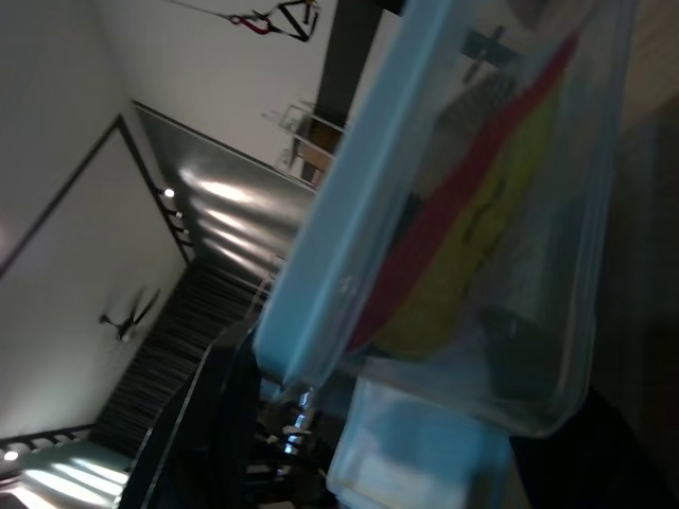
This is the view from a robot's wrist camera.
- How far does the camera sit from pixel column 403, row 457?
Options: 120 mm | 235 mm | 901 mm | 460 mm
- 120 mm
- How far does the camera sit from pixel column 226, row 340?
Options: 8 mm | 17 mm | 83 mm | 38 mm
- 83 mm
- How far does the camera sit from pixel column 222, row 374?
Options: 28 mm | 46 mm | 124 mm | 75 mm
- 75 mm
- How far does the camera sit from pixel column 244, row 380?
Options: 82 mm | 129 mm | 204 mm
- 82 mm
- How far does the camera sit from pixel column 223, row 408?
Options: 73 mm | 143 mm
- 73 mm
- How far does the camera sit from pixel column 547, row 424?
Options: 79 mm | 43 mm | 24 mm
- 79 mm
- i need the depth for pixel column 234, row 403
Options: 123 mm | 79 mm
- 79 mm
